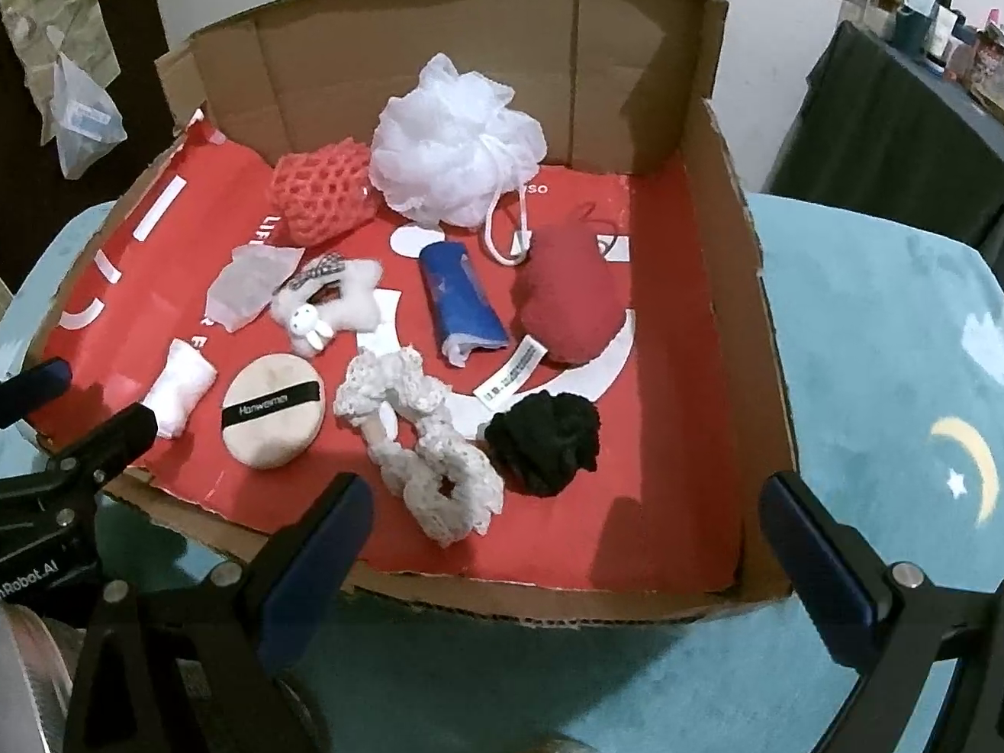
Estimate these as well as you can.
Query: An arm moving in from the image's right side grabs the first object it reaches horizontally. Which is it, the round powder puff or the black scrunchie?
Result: the black scrunchie
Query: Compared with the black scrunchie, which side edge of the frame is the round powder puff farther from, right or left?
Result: right
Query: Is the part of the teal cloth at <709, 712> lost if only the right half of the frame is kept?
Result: no
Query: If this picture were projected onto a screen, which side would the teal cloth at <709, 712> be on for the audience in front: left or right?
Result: right
